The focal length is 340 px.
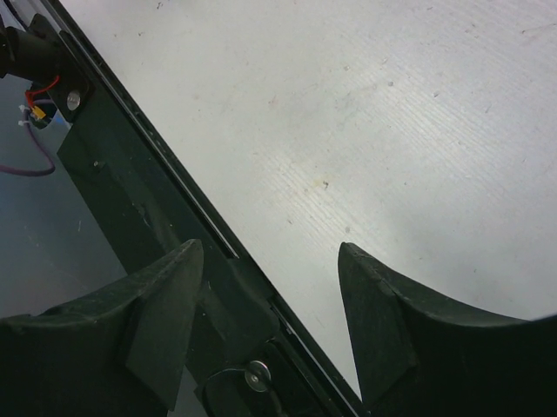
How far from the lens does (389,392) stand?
0.285ft

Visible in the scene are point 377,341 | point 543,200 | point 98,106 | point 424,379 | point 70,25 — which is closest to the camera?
point 424,379

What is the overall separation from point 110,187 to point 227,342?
25.8 centimetres

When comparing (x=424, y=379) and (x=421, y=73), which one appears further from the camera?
(x=421, y=73)

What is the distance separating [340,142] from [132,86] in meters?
0.295

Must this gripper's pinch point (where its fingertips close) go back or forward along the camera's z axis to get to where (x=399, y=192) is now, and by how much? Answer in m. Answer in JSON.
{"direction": "forward", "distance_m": 0.135}

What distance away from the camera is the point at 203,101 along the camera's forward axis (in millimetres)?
384

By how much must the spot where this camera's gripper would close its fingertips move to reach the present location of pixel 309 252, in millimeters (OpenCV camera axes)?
(33, 23, 171)

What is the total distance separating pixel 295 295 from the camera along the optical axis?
327 mm

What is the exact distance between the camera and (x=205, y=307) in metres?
0.377

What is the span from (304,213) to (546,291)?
19.2 cm

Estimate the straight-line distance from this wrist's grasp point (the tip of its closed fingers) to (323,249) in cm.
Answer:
17.2

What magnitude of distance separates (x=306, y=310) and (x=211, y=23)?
1.067ft

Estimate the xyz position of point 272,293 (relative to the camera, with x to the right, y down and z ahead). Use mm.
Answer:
(-4, 86, 343)

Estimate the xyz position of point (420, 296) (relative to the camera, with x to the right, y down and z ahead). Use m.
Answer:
(0.037, 0.023, 0.086)

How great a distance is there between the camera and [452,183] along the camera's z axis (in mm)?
265

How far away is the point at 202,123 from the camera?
1.260 ft

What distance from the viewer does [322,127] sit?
1.039ft

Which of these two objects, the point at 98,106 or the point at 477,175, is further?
the point at 98,106

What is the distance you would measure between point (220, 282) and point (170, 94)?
0.756 ft

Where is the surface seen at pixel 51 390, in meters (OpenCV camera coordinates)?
(-0.037, 0.030, 0.055)

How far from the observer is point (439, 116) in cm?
27.0

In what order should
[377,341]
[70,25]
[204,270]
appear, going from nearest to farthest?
[377,341] → [204,270] → [70,25]

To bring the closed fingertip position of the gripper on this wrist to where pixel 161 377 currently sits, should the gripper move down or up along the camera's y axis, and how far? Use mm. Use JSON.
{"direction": "down", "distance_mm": 31}

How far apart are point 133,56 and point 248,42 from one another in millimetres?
178

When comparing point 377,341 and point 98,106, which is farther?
point 98,106

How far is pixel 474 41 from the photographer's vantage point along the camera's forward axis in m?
0.260
